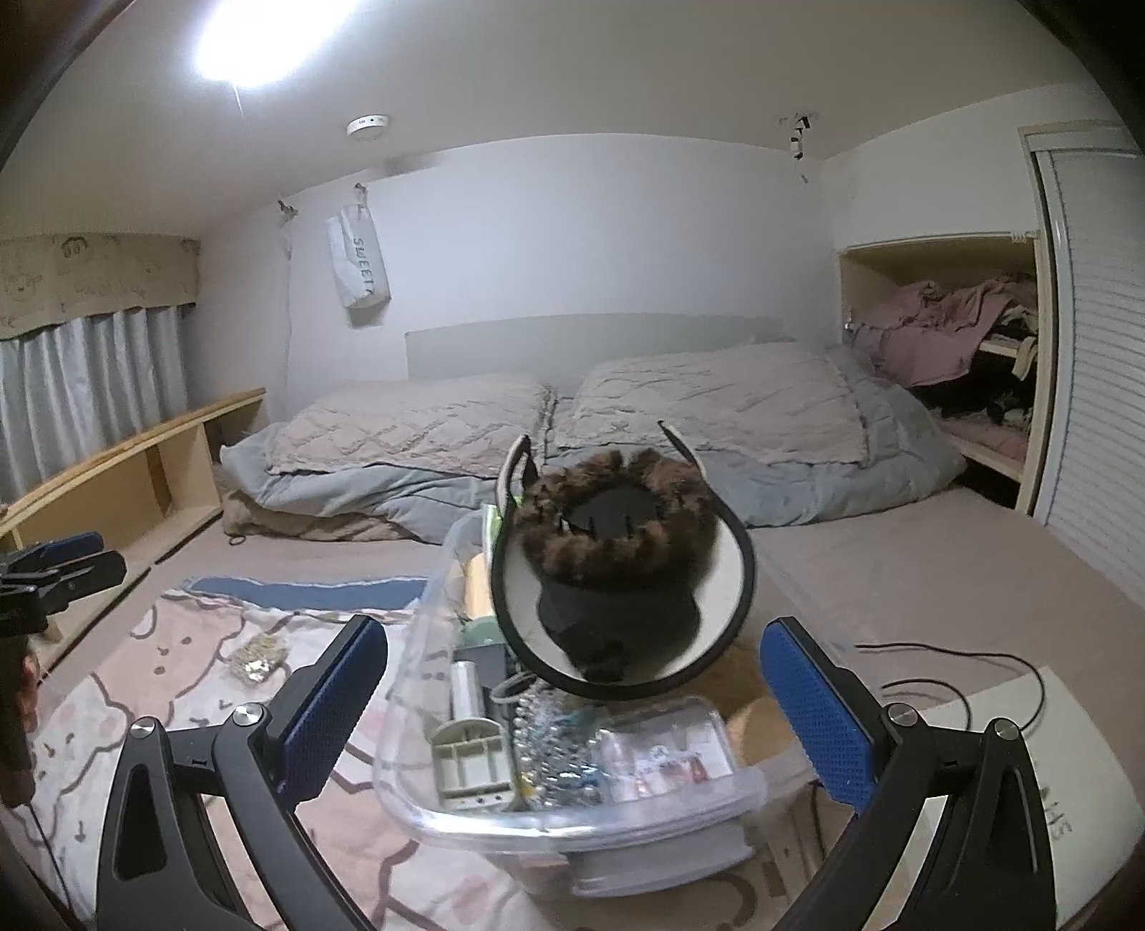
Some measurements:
Measured across, the brown furry hairband comes to 13 centimetres.
